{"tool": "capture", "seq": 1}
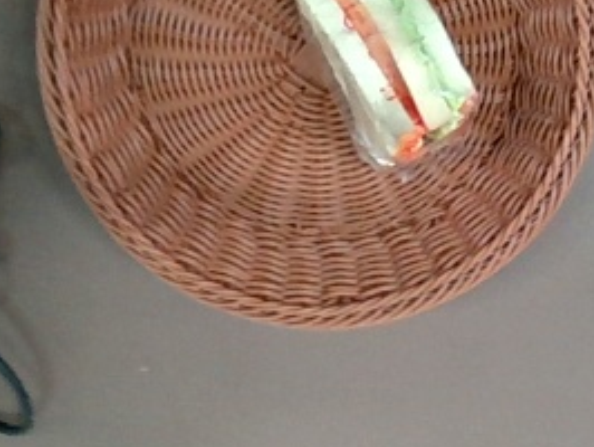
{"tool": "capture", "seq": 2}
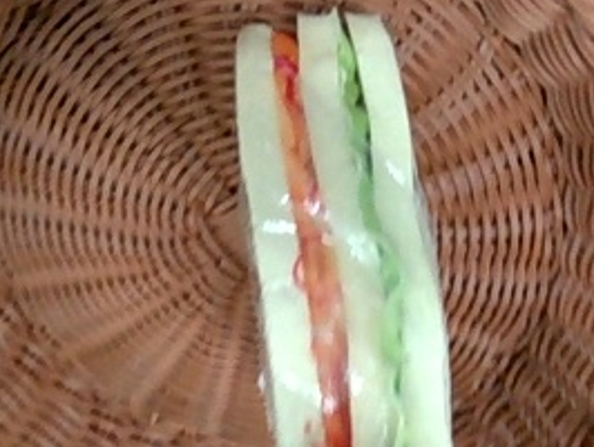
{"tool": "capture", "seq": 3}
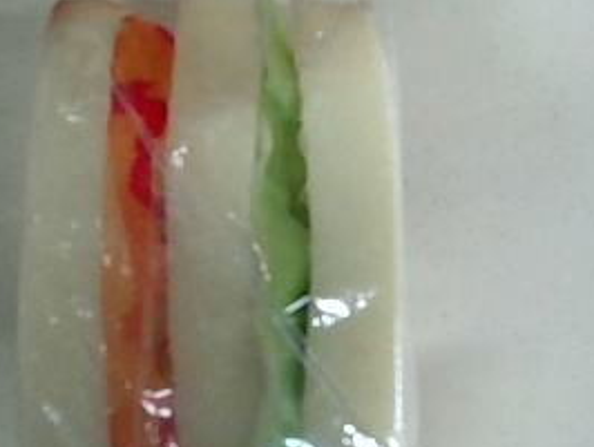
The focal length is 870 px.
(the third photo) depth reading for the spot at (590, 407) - 18.7 cm.
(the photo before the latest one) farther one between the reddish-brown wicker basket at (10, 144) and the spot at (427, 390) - The reddish-brown wicker basket at (10, 144).
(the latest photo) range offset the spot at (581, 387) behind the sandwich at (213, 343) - 8.3 cm.
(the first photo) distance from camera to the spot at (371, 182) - 51.1 cm.
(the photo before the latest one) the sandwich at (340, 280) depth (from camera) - 23.7 cm.
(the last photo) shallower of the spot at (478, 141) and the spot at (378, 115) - The spot at (378, 115).
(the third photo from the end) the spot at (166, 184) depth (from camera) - 50.9 cm.
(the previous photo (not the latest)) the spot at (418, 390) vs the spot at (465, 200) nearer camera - The spot at (418, 390).
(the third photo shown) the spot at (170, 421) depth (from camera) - 10.2 cm.
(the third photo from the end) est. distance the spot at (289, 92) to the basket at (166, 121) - 7.4 cm.
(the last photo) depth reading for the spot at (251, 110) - 10.5 cm.
